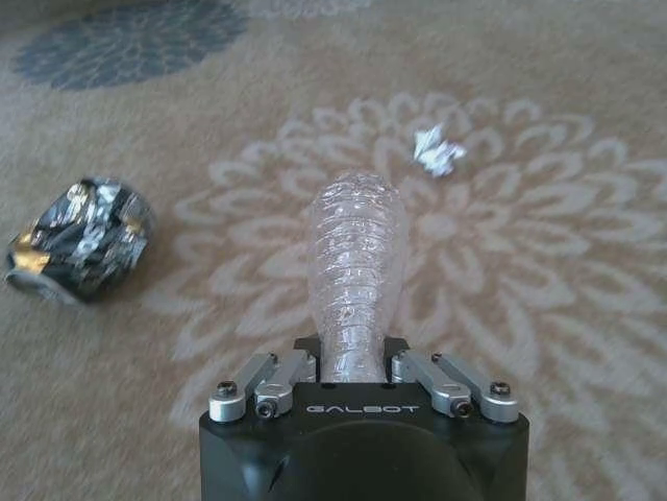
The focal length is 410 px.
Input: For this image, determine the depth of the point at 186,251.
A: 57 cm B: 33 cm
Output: B
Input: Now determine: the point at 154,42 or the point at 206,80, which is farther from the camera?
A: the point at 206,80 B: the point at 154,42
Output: B
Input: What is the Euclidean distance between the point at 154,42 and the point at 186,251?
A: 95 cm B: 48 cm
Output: B
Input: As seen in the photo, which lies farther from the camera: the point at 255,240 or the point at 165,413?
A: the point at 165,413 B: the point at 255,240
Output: B
